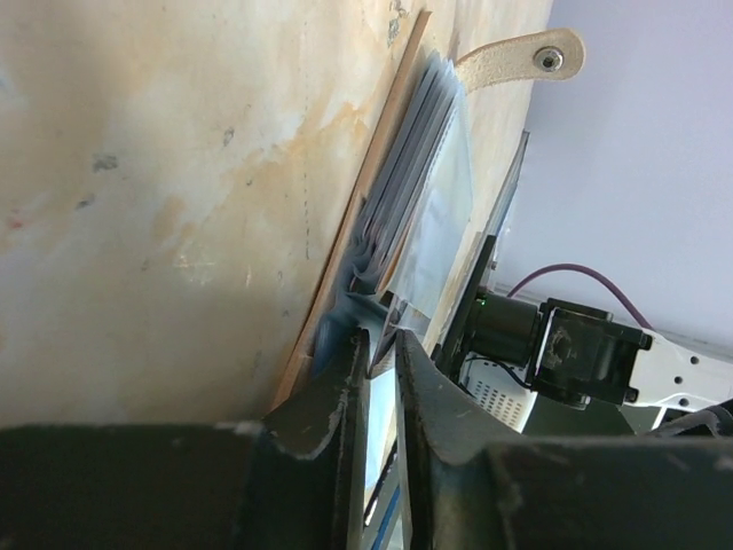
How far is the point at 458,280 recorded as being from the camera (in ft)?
1.312

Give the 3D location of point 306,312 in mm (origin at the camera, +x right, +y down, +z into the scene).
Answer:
(-15, 9, 121)

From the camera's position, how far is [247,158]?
0.080m

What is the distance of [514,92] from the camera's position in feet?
1.334

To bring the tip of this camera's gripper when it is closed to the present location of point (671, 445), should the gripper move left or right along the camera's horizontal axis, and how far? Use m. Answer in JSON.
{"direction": "right", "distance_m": 0.016}

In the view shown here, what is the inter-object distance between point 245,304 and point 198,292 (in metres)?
0.015

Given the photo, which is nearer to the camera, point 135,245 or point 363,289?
point 135,245

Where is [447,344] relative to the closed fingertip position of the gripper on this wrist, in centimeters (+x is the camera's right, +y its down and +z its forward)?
(6.6, 4.1, 27.9)

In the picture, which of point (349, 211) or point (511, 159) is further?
point (511, 159)

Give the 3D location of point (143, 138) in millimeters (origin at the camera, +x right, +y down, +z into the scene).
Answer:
(-26, -16, 59)

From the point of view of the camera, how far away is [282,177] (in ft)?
0.303

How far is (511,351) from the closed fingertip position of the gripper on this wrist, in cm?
32.6

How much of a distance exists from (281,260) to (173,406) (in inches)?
1.36

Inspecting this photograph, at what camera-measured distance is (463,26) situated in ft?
0.601

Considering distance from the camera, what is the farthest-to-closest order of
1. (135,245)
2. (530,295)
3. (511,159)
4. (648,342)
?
(530,295)
(511,159)
(648,342)
(135,245)

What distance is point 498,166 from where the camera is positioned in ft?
1.453

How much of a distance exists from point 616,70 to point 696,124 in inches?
4.63

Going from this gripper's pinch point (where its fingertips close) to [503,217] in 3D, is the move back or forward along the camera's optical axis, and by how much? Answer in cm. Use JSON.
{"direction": "forward", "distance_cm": 46.7}

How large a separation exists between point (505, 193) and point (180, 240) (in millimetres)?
553

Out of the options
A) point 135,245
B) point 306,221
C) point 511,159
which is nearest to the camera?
point 135,245

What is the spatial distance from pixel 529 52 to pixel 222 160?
0.449 feet

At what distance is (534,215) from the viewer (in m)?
0.750

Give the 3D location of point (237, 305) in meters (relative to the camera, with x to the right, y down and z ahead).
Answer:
(-0.023, 0.006, 0.091)

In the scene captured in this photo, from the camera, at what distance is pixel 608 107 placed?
607 millimetres

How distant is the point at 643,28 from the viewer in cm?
53.6

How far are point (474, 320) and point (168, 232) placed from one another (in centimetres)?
41.2

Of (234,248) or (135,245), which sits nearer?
(135,245)
